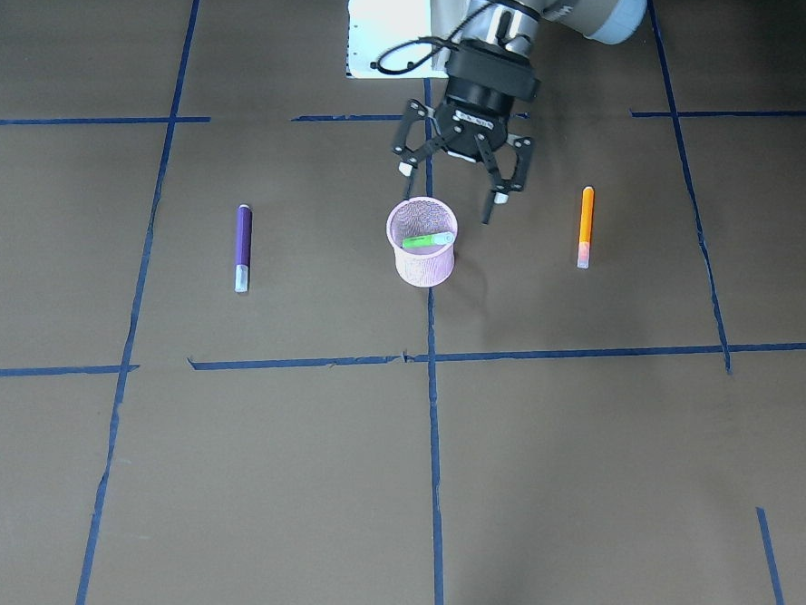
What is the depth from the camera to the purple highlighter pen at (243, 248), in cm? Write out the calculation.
Actual size ≈ 13.3 cm
Opposite edges: (243, 204), (243, 293)
Apparent size = 293 - 204 = 89 px
Focal length ≈ 630 px
Distance = focal length · actual size / apparent size = 630 · 13.3 / 89 = 94.1 cm
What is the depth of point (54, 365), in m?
0.809
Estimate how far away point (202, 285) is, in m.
0.858
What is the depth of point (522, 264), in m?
0.891
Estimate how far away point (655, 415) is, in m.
0.814
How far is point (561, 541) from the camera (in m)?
0.748
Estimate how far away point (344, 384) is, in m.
0.815
